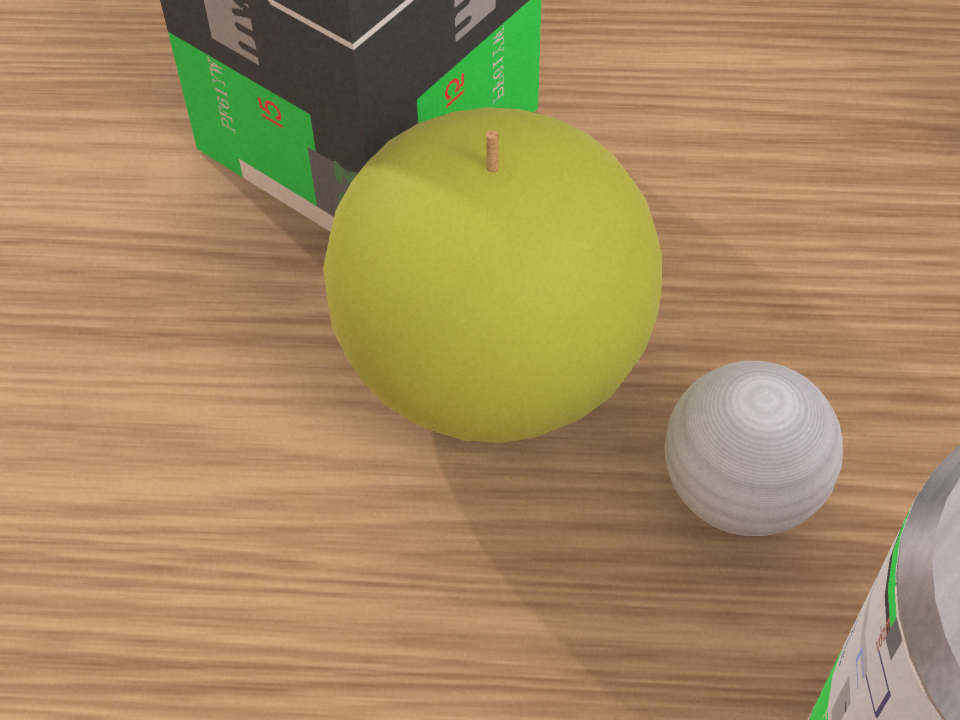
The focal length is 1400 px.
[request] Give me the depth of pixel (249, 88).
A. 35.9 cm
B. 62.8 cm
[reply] A. 35.9 cm
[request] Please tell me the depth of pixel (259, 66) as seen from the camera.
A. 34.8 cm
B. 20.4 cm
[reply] A. 34.8 cm
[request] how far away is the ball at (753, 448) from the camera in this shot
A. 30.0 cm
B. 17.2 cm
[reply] A. 30.0 cm
